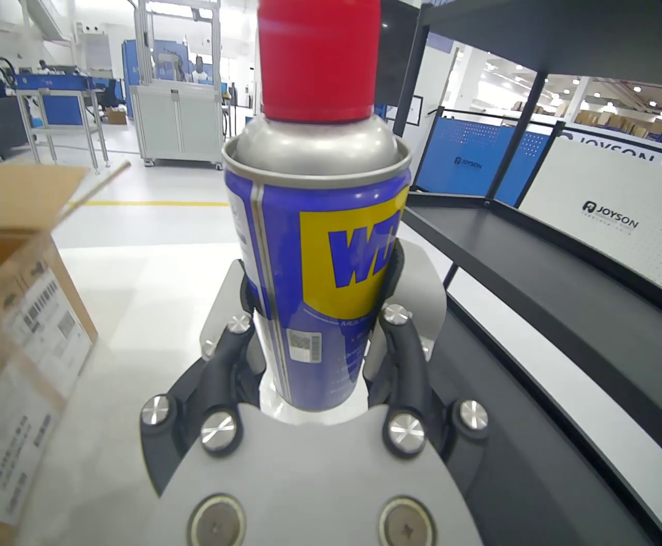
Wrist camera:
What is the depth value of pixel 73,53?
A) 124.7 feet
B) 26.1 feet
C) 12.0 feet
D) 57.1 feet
C
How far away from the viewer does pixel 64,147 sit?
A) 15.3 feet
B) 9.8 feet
B
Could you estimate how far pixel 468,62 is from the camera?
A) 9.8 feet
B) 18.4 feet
A
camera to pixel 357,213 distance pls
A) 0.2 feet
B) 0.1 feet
A
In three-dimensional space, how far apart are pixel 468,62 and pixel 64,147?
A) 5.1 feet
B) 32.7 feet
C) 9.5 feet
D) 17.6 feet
D
